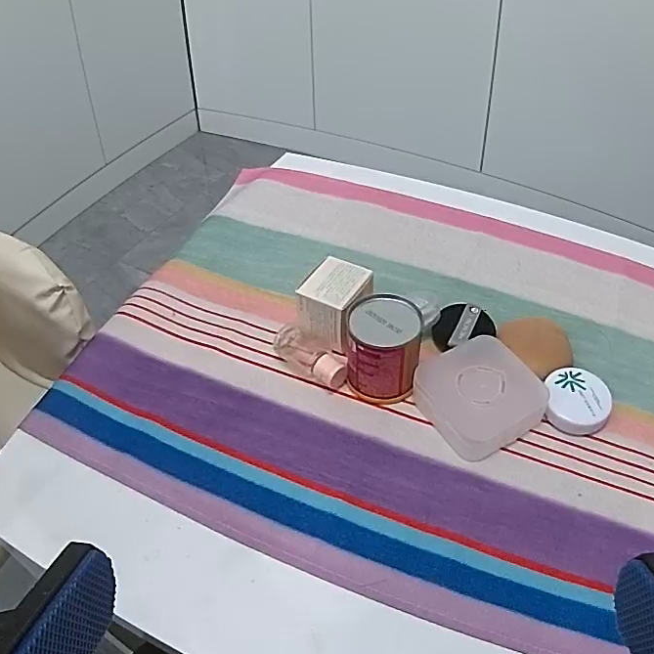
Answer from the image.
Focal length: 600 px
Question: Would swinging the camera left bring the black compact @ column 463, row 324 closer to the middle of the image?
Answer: No

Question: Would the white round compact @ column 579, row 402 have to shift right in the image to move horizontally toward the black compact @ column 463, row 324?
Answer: No

